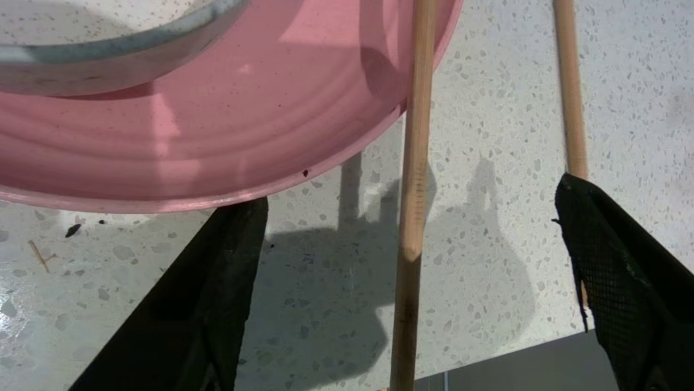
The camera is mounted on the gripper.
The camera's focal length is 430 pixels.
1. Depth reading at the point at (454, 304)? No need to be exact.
about 7 inches
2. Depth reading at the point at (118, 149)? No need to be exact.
about 5 inches
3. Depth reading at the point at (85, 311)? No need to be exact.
about 5 inches
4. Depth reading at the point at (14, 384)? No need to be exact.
about 4 inches
